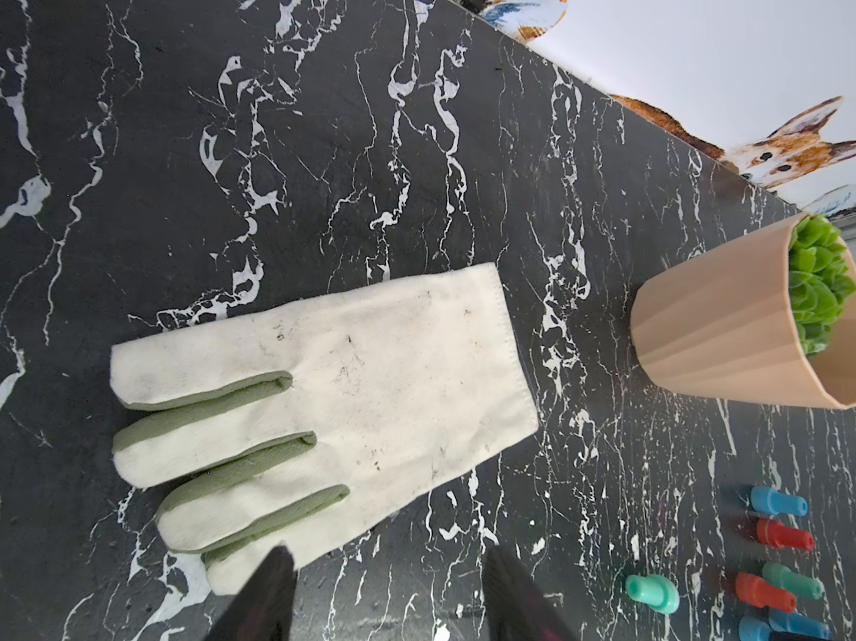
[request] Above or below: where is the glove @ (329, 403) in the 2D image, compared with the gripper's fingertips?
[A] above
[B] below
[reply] A
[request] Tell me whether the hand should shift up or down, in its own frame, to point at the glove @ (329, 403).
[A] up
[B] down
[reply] B
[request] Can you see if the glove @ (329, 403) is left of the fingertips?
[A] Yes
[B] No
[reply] A
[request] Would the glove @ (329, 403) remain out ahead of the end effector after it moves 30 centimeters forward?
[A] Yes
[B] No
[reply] B
